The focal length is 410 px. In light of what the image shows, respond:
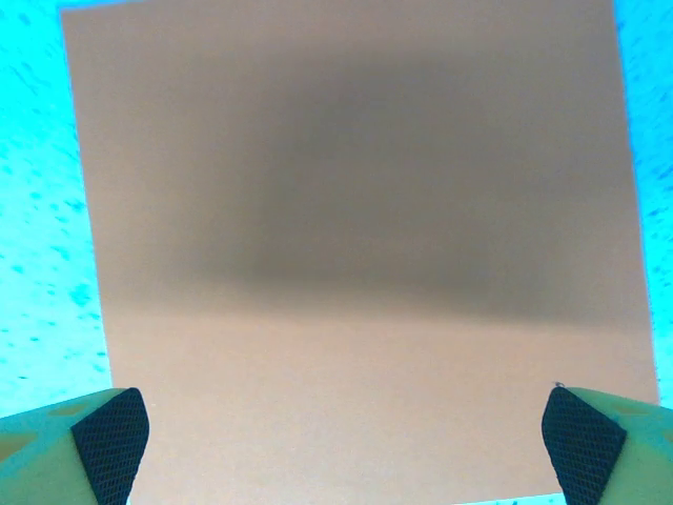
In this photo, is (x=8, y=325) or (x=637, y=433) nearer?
(x=637, y=433)

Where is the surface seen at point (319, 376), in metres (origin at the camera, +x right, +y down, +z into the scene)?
(-0.007, 0.043, 0.148)

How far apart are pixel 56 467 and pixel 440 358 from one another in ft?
0.377

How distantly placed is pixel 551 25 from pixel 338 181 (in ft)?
0.303

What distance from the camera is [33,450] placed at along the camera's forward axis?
2.54 inches

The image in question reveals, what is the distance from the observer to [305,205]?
147mm

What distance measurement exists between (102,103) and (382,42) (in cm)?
10.4

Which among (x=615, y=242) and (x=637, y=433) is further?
(x=615, y=242)

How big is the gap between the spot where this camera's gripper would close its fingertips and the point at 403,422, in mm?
64

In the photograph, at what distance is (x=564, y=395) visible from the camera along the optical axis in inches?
3.37

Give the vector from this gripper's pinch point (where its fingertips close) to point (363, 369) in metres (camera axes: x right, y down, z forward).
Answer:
(0.008, 0.006, 0.055)

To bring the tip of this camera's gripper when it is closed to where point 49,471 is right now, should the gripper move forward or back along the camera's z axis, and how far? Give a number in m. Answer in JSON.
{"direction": "back", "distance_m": 0.028}

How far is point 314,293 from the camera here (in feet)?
0.484

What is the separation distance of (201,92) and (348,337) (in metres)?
0.103

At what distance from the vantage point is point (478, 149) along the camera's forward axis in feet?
0.474

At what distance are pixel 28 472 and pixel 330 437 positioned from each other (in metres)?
0.103

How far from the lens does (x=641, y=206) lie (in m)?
0.143

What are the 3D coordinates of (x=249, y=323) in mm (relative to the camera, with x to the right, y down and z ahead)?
(-32, 24, 149)

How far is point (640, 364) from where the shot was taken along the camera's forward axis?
144 mm

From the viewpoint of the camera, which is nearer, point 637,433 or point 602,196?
point 637,433

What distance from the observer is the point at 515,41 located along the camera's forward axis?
14.3 cm

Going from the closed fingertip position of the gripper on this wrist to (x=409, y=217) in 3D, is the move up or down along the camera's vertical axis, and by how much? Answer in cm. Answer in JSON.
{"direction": "up", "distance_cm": 4.9}

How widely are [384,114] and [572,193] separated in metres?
0.072

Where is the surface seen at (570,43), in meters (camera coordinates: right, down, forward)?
(0.081, -0.075, 0.143)

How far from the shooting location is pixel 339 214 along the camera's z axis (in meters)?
0.147
